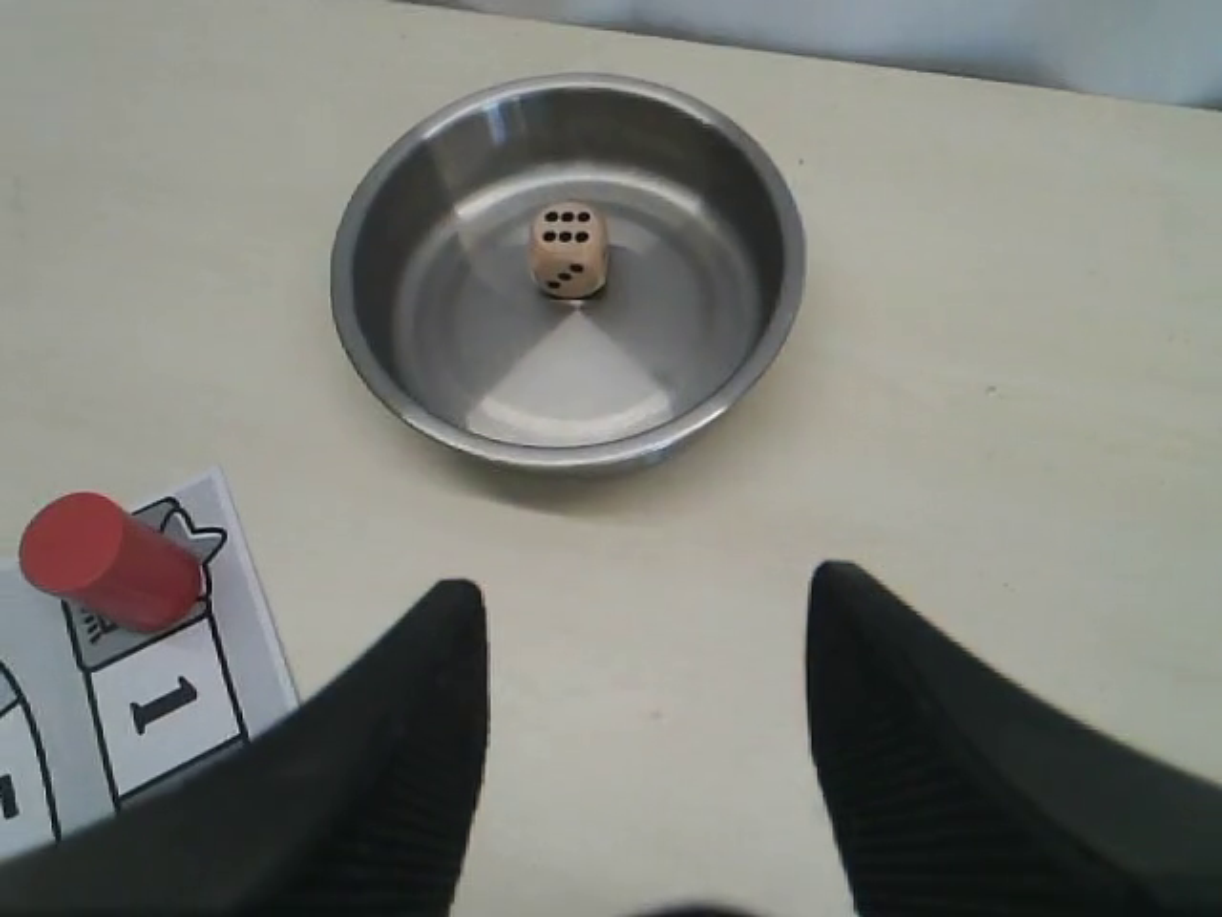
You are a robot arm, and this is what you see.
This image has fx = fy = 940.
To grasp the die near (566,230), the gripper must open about 3 cm.
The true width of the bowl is 18 cm.
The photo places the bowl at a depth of 38 cm.
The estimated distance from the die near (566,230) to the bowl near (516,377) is 6 cm.
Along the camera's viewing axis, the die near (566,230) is 37 cm out.
